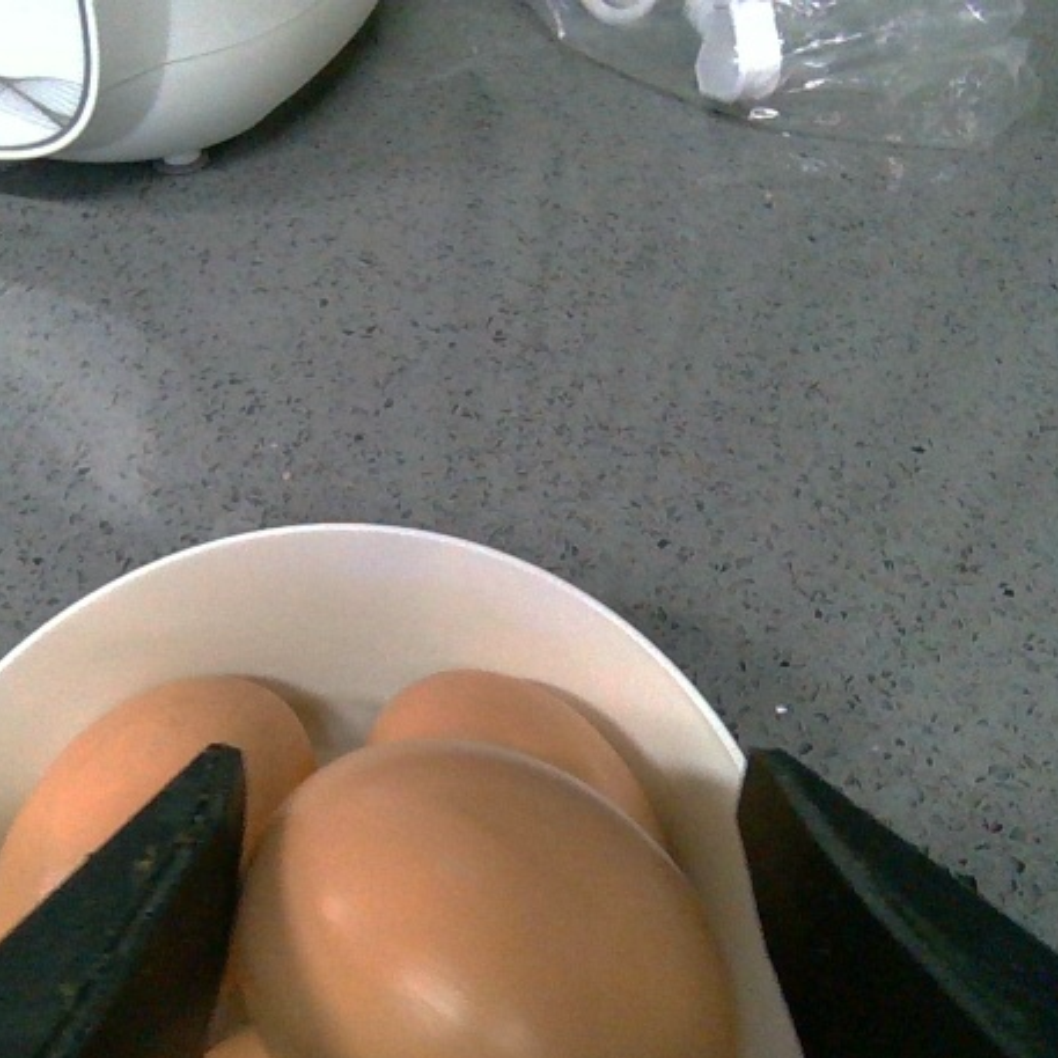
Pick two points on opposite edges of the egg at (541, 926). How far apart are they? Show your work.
Actual span ≈ 4.8 cm
Endpoints: (237, 926), (707, 926)
Apparent span = 707 - 237 = 470 px
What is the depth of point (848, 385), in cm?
24.0
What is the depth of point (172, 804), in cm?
8.5
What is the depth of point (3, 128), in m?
0.261
